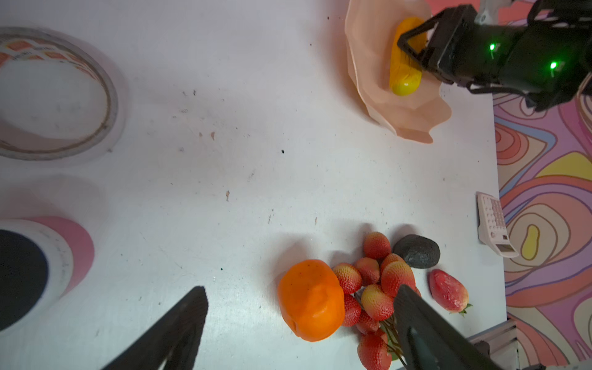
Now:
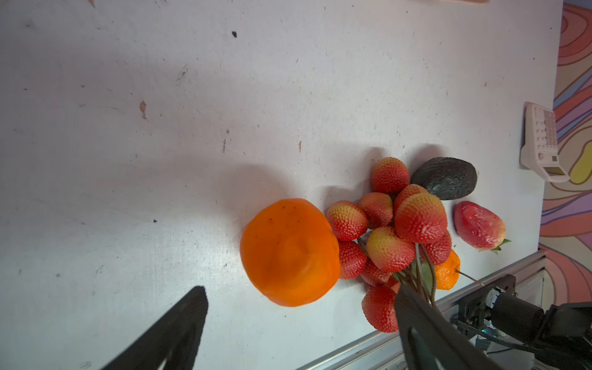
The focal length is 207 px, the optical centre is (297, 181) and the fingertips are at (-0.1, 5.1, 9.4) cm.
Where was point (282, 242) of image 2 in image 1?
[311, 289]
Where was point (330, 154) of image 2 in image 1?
[335, 227]
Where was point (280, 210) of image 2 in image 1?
[306, 267]
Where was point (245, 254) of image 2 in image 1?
[282, 297]
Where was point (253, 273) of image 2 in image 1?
[289, 311]
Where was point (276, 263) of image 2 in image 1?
[306, 304]
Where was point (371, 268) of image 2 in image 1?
[364, 318]
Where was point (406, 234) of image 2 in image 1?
[388, 290]
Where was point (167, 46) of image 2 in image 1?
[246, 158]
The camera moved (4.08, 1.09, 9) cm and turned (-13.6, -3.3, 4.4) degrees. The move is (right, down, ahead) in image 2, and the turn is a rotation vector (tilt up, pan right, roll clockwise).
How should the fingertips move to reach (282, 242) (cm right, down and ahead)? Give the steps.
In image 1: (311, 289)
Lens distortion: small
Without the rotation = (311, 289) rotated by (13.6, 3.3, -4.4) degrees = (327, 231)
Disparity in x = 327 − 282 = 45 px
Pixels from centre = 327 − 297 = 30 px
Depth = (focal length × move right − pixels from centre × move ahead) / disparity = (207 × 4.08 − 30 × 9) / 45 = (844.56 − 270) / 45 = 574.56 / 45 = 12.8 cm
Right of the camera ≈ -0.9 cm
Down from the camera ≈ 3.5 cm
From the fingertips = (right, down, depth) − fingertips = (-0.9, 3.5, 12.8) − (-0.1, 5.1, 9.4) = (-0.8, -1.6, 3.4) cm
If I closed now, would that point be between the fingertips? no
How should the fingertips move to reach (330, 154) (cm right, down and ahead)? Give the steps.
In image 1: (335, 227)
Lens distortion: small, but non-square pixels can throw off triangulation
Estimated depth ≈ 21.4 cm
Right of the camera ≈ 3.4 cm
Down from the camera ≈ -2.6 cm
From the fingertips = (right, down, depth) − fingertips = (3.4, -2.6, 21.4) − (-0.1, 5.1, 9.4) = (3.5, -7.7, 12.0) cm
If I closed now, would that point be between the fingertips? no
